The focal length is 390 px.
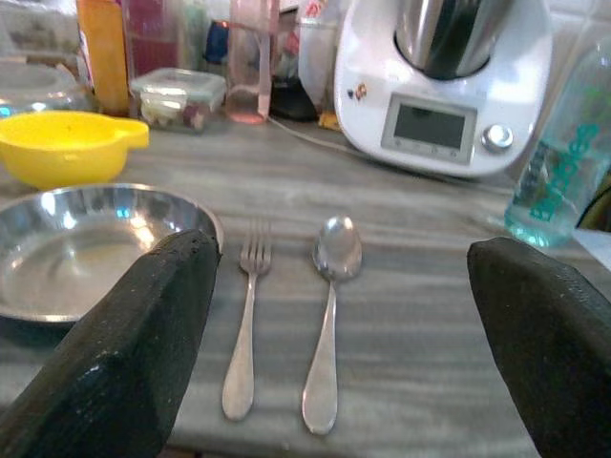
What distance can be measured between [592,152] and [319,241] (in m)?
0.28

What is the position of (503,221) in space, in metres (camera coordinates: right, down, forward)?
(0.240, -0.003, 0.469)

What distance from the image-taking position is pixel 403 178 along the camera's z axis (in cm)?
54.1

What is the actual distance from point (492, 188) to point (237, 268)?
0.41 meters

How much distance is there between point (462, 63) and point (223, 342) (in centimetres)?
50.5

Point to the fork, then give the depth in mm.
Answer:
[245,323], 258 mm

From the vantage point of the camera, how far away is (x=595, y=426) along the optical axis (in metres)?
0.06

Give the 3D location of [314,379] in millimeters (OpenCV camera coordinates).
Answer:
(5, 92, 230)

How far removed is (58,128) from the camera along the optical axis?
38.4 cm

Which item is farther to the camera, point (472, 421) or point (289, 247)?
point (289, 247)

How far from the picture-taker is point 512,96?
0.56m

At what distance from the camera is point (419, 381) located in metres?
0.24

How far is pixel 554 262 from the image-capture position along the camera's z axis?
0.08 m

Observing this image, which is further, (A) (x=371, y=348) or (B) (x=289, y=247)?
(B) (x=289, y=247)

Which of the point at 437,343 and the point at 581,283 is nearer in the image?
the point at 581,283

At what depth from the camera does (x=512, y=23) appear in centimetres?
58.7

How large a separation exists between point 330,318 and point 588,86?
1.074 ft

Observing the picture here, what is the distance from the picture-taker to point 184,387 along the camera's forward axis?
7.9 centimetres
